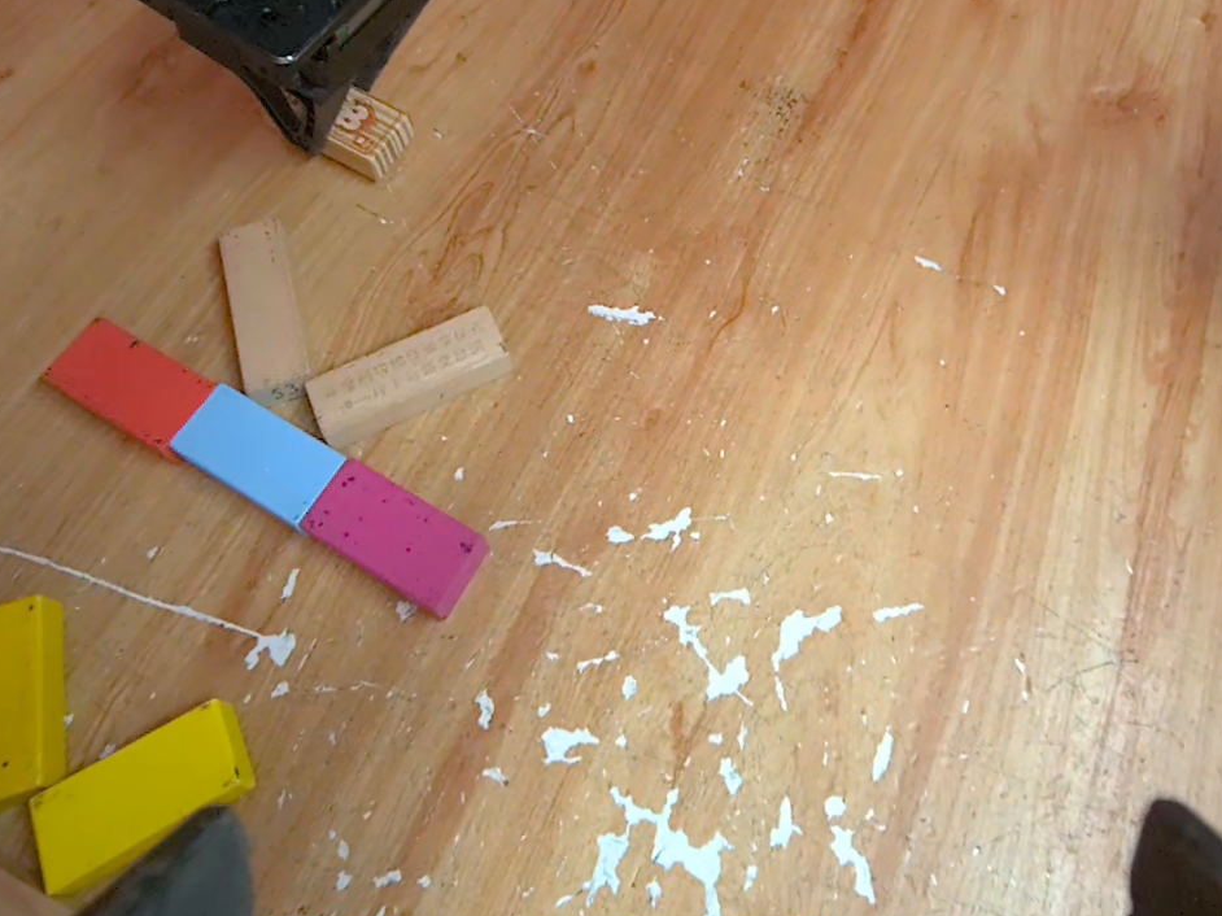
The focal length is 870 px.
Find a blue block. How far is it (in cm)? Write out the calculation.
Location: (256, 452)
Endpoints: (194, 414), (321, 493)
Apparent size = √((321 − 194)² + (493 − 414)²) = 150 px
Physical size ≈ 5.9 cm
Depth = focal length × physical size / apparent size = 870 × 5.9 / 150 = 34.2 cm
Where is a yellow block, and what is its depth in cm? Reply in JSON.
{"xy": [109, 814], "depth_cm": 27.0}
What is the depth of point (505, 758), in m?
0.295
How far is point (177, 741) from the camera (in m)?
0.279
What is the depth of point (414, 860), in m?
0.280
